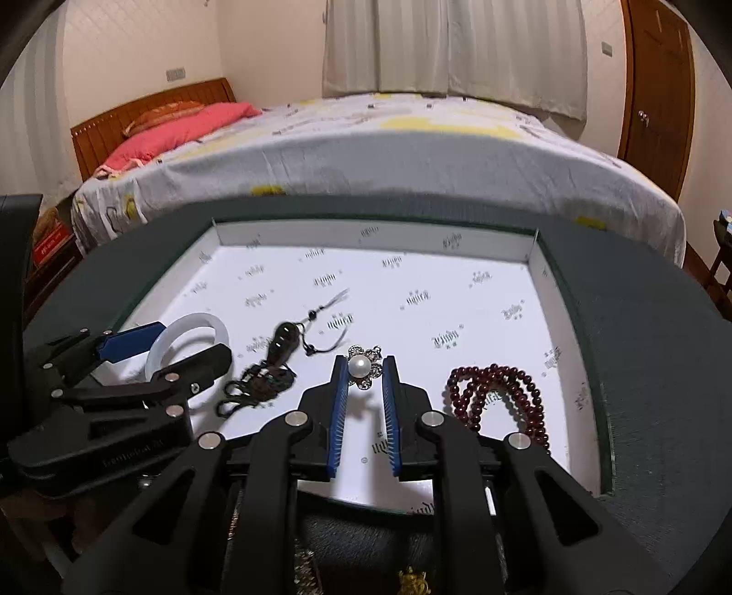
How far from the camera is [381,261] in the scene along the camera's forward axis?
24.3 cm

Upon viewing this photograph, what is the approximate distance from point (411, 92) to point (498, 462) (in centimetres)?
184.2

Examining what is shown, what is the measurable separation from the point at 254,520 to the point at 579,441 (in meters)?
0.152

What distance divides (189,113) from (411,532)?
165.6cm

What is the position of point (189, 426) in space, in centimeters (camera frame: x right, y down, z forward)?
(-6.7, 5.0, 8.3)

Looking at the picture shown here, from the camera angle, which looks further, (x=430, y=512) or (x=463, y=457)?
(x=430, y=512)

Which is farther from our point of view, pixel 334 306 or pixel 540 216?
pixel 540 216

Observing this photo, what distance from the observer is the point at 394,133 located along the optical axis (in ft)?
1.262

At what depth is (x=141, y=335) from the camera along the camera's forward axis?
14.8cm

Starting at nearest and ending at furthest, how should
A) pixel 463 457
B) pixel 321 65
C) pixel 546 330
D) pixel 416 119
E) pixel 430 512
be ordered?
pixel 463 457 → pixel 430 512 → pixel 546 330 → pixel 416 119 → pixel 321 65

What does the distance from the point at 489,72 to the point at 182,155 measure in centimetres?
160.0

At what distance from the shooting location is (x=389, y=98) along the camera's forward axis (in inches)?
46.13

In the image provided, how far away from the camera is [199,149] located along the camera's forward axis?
0.612 meters

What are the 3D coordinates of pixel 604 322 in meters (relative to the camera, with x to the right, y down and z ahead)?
(0.208, 0.024, 0.179)

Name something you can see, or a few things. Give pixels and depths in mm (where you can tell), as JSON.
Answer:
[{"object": "dark round table", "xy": [664, 348]}, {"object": "bangle", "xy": [183, 330]}, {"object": "dark red bead bracelet", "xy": [503, 394]}, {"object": "box floor", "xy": [412, 284], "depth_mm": 219}, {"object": "black beaded necklace", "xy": [275, 366]}, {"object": "bed", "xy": [412, 151], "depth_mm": 387}]

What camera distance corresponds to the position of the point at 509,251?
224 mm

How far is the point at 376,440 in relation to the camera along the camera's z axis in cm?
13.2

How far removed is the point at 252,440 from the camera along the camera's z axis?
0.228 feet
